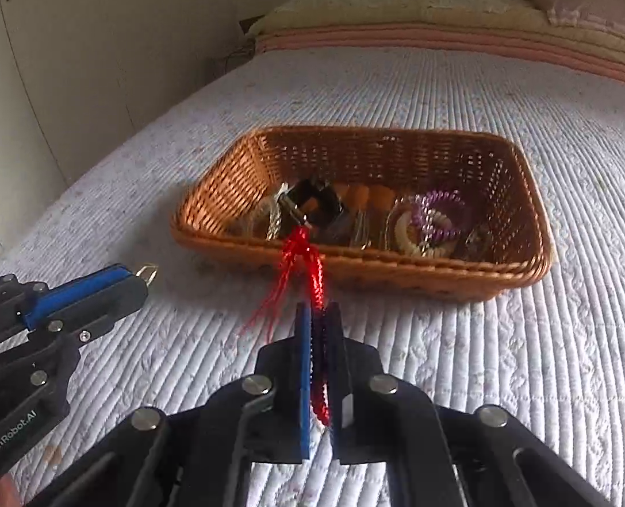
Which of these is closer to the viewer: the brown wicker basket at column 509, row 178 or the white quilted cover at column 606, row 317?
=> The white quilted cover.
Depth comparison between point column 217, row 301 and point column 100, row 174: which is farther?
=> Point column 100, row 174.
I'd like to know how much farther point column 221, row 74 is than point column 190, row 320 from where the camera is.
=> 135.8 cm.
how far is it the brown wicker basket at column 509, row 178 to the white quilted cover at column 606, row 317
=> 15.2 cm.
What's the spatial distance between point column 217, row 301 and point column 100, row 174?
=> 40.6 cm.
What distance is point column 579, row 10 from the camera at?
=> 64.0 cm.
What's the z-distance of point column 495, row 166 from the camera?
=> 30.8 cm.
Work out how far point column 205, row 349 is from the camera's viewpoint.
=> 25.6 cm.
